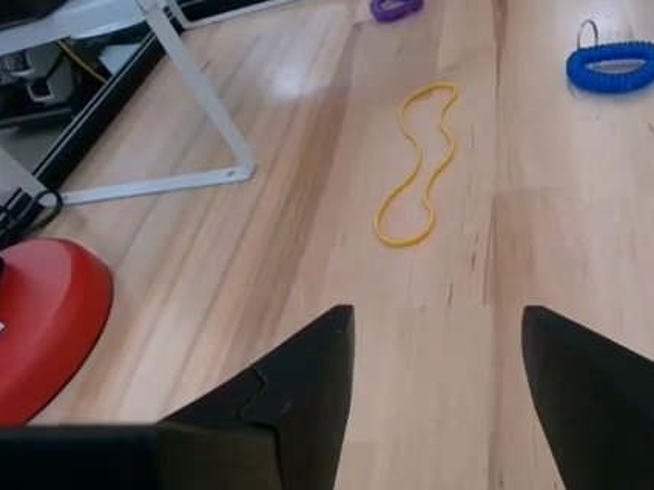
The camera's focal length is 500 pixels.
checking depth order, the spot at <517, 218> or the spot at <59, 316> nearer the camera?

The spot at <517, 218>

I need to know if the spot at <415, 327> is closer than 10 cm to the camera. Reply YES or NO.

NO

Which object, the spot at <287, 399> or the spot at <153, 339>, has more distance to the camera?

The spot at <153, 339>

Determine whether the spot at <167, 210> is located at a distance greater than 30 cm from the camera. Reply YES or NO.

YES

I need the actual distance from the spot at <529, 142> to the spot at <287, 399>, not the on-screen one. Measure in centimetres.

Approx. 26.6 cm

